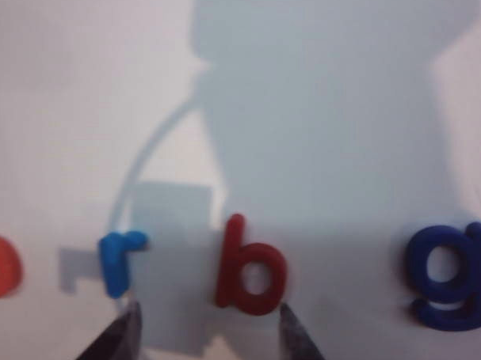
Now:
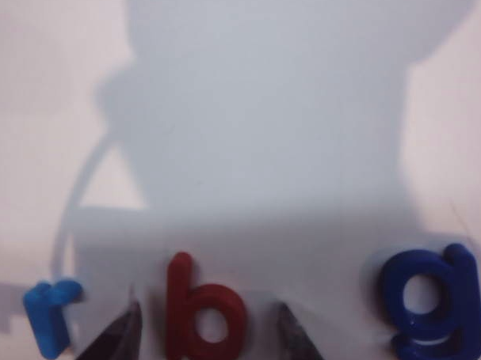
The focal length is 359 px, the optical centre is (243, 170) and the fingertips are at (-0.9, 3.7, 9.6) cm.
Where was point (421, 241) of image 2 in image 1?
[446, 218]
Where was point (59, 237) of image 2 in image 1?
[129, 192]
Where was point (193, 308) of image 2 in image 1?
[242, 262]
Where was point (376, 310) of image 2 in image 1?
[401, 277]
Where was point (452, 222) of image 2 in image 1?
[474, 203]
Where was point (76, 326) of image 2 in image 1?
[137, 272]
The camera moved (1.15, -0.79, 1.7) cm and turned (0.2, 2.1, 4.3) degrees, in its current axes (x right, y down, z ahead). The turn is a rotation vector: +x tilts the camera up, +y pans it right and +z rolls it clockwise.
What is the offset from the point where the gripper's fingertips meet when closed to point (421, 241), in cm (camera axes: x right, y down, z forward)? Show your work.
In image 1: (446, 218)
Lens distortion: small
Without the rotation = (446, 218) rotated by (-0.2, -2.1, -4.3) degrees = (432, 204)
Parallax in y = 204 − 241 = -37 px
Pixels from centre = 204 − 170 = 34 px
Depth = (focal length × move down − pixels from centre × move ahead) ÷ parallax = (359 × (-0.79) − 34 × 1.7) ÷ (-37) = (-283.61 − 57.8) ÷ (-37) = -341.41 ÷ (-37) = 9.2 cm
Right of the camera = (x − centre x) × depth ÷ focal length = (421 − 243) × 9.2 ÷ 359 = 4.6 cm
Down from the camera = (y − centre y) × depth ÷ focal length = (241 − 170) × 9.2 ÷ 359 = 1.8 cm
From the fingertips = (right, down, depth) − fingertips = (4.6, 1.8, 9.2) − (-0.9, 3.7, 9.6) = (5.5, -1.9, -0.4) cm
Would the fingertips close on that exact spot? no
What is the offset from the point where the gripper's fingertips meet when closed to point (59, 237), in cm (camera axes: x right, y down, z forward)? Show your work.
In image 1: (129, 192)
Lens distortion: small
Without the rotation = (129, 192) rotated by (-0.2, -2.1, -4.3) degrees = (116, 203)
Parallax in x = 116 − 59 = 57 px
Pixels from centre = 116 − 243 = -127 px
Depth = (focal length × move right − pixels from centre × move ahead) ÷ parallax = (359 × 1.15 − (-127) × 1.7) ÷ 57 = (412.85 − (-215.9)) ÷ 57 = 628.75 ÷ 57 = 11.0 cm
Right of the camera = (x − centre x) × depth ÷ focal length = (59 − 243) × 11.0 ÷ 359 = -5.6 cm
Down from the camera = (y − centre y) × depth ÷ focal length = (237 − 170) × 11.0 ÷ 359 = 2.1 cm
From the fingertips = (right, down, depth) − fingertips = (-5.6, 2.1, 11.0) − (-0.9, 3.7, 9.6) = (-4.7, -1.6, 1.4) cm
Would the fingertips close on that exact spot? no
